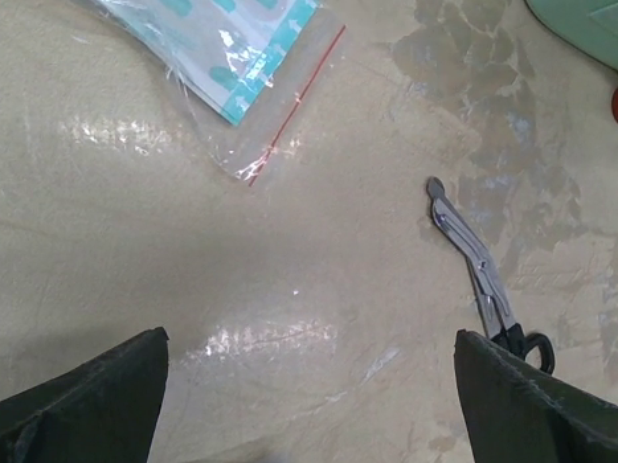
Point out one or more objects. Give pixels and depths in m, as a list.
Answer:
- scissors (483,281): 0.272 m

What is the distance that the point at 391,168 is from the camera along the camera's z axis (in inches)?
9.68

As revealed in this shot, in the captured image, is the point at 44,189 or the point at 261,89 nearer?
the point at 44,189

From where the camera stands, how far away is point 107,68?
0.19m

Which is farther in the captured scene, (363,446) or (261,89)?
(363,446)

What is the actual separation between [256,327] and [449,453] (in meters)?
0.14

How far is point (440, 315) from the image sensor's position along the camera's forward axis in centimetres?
26.3

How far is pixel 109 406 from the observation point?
109 millimetres

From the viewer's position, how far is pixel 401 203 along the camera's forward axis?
249 mm

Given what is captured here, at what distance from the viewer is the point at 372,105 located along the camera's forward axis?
0.788 ft

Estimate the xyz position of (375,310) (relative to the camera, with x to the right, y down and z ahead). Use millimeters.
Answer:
(32, 38, 245)

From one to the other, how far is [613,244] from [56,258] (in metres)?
0.32

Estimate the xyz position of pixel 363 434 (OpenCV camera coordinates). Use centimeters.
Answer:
(2.6, 9.9, 24.5)

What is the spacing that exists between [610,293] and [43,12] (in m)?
0.34

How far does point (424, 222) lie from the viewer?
10.09 inches

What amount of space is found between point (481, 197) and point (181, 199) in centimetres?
15.7

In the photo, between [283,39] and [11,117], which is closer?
[11,117]

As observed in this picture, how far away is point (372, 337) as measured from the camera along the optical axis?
245 millimetres
